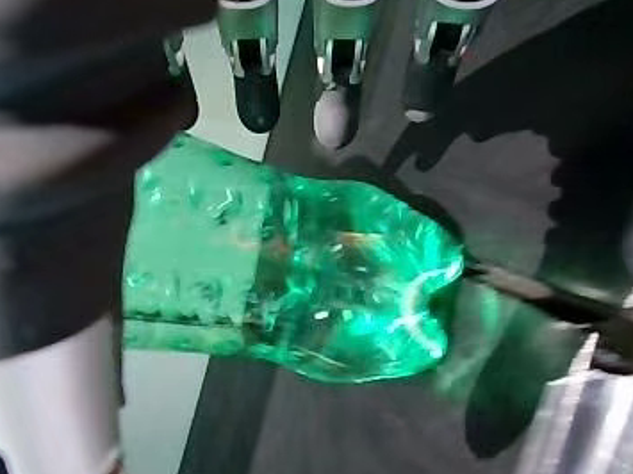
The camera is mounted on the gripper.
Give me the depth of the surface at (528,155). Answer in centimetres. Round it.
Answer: It's roughly 17 cm from the lens.
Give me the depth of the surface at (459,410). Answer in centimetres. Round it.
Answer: It's roughly 17 cm from the lens.
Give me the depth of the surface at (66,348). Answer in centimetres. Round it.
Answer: It's roughly 6 cm from the lens.
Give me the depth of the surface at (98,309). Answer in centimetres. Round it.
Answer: It's roughly 6 cm from the lens.
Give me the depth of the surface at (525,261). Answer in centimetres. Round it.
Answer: It's roughly 16 cm from the lens.
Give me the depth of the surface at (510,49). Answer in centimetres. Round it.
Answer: It's roughly 18 cm from the lens.
